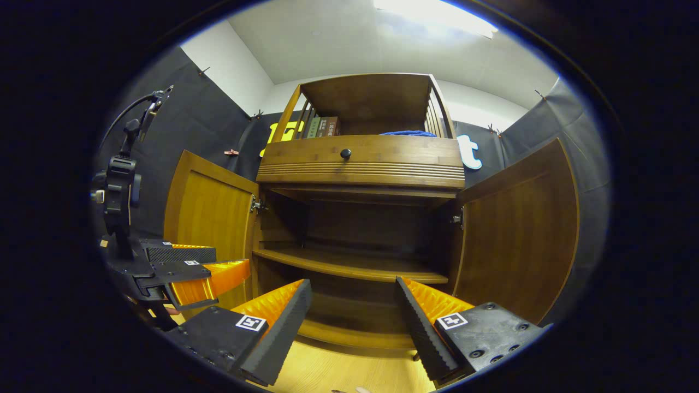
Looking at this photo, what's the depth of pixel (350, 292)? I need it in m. The camera is 0.693 meters from pixel (350, 292).
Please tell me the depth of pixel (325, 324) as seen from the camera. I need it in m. Somewhere near 0.490 meters.
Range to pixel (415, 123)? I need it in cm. Estimated at 78.9 centimeters.
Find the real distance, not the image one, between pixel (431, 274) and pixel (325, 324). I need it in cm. 44.0 centimeters
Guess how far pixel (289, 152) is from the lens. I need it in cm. About 45.0 centimeters from the camera.
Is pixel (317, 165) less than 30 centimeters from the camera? nope
